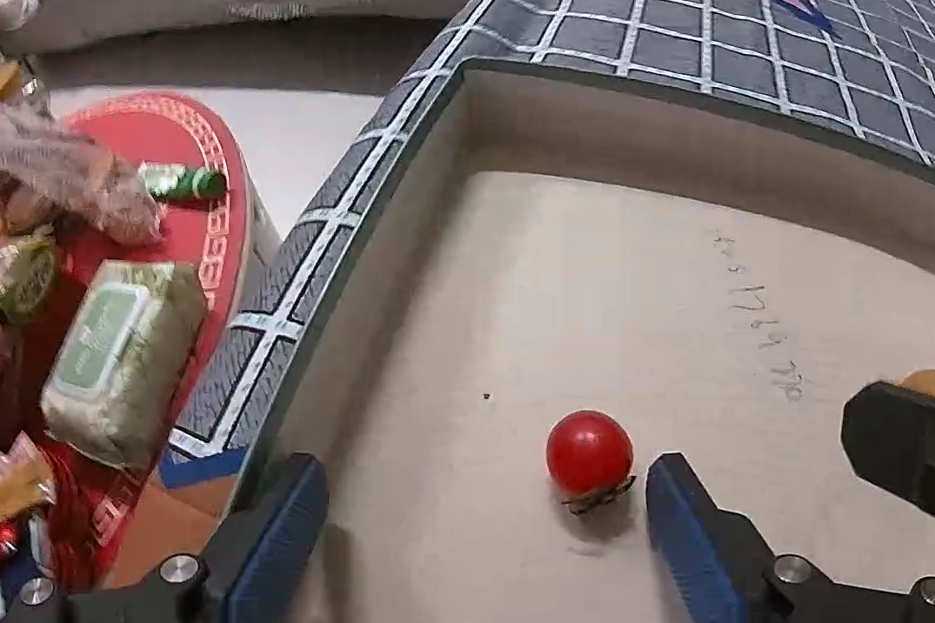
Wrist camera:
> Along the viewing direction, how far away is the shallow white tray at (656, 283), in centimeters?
The depth is 15.5 cm.
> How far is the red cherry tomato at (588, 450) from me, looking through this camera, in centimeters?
Somewhere near 11.4 cm.
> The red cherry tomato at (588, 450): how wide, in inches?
I'd say 0.8 in.
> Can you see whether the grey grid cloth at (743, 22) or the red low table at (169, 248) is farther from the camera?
The red low table, it's more distant.
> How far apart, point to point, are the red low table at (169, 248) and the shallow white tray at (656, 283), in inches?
The distance is about 17.8 in.
